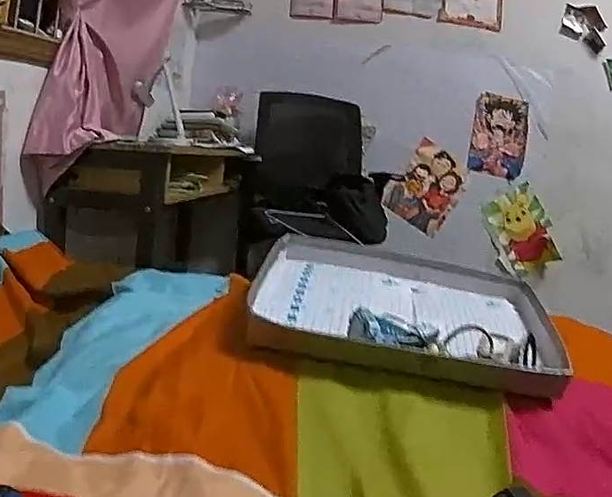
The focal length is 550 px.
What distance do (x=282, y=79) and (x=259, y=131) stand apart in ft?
1.258

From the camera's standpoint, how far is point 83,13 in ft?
4.881

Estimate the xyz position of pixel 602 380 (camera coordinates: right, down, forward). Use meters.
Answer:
(0.362, 0.144, 0.579)

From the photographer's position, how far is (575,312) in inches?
93.36

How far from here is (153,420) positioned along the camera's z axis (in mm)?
471

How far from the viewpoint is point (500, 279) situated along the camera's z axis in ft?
2.440

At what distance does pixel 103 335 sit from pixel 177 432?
0.740 feet

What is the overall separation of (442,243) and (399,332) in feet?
6.411

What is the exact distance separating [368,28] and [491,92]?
2.002ft

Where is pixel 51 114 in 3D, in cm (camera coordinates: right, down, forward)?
(-66.5, -38.0, 132.6)

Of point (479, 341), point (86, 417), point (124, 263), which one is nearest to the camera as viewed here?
point (86, 417)

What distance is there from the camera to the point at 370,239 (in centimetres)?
195.6

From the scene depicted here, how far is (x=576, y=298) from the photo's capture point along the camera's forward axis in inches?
93.03

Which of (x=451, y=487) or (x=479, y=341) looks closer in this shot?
(x=451, y=487)

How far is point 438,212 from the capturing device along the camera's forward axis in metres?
2.422

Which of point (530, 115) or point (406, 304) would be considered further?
point (530, 115)

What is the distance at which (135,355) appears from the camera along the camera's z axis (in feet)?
1.880

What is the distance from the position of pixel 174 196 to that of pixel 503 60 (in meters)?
1.643

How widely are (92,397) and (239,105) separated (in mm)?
2107

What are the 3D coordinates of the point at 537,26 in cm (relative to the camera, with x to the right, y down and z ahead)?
(106.9, -105.4, 222.9)

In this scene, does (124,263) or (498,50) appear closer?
(124,263)

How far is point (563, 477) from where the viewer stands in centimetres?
45.9

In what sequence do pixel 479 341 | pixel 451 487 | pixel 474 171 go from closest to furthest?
pixel 451 487 → pixel 479 341 → pixel 474 171
